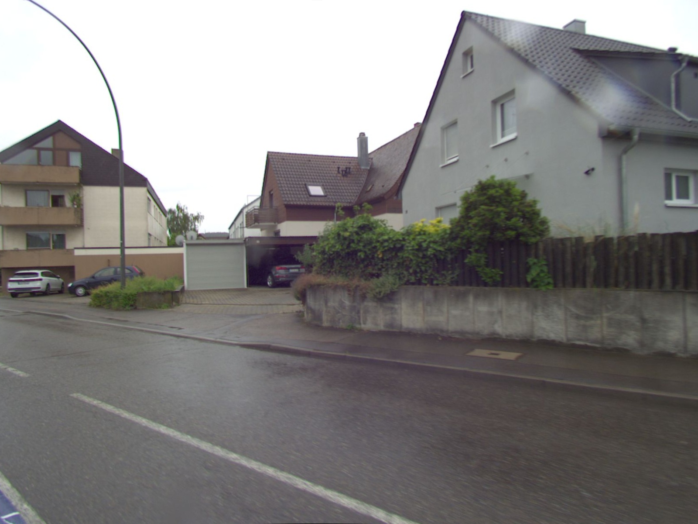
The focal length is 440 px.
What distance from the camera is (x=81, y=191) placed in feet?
94.3

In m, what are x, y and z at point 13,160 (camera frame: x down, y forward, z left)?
(-6.75, 28.32, 22.96)

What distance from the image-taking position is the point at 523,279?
772 centimetres

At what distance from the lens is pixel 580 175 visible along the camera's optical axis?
1013 centimetres

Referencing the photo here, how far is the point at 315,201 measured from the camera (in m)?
26.5

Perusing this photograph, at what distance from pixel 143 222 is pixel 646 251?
30.1 m

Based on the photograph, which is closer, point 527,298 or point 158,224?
point 527,298

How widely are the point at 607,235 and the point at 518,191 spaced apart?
1.60 metres

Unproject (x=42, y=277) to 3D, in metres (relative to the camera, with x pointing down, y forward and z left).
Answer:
(0.86, 23.54, 17.33)

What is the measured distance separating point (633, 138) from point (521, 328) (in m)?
5.44

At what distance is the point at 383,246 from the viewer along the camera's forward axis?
30.1 feet

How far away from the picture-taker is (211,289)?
66.7 feet

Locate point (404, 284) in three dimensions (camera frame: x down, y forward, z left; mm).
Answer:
(436, 8841, -1108)

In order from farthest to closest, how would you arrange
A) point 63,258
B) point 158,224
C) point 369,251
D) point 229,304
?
point 158,224 > point 63,258 > point 229,304 > point 369,251

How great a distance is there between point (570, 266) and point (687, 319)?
1.60m

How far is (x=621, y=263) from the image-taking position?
6.98m

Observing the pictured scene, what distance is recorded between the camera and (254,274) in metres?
23.9

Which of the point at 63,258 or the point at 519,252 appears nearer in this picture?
the point at 519,252

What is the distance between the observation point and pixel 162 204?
4254 centimetres

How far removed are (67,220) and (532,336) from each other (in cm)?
2974

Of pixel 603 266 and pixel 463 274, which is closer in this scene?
pixel 603 266

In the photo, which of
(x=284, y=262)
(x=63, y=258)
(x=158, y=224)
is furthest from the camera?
(x=158, y=224)

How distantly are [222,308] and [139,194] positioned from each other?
20092 millimetres
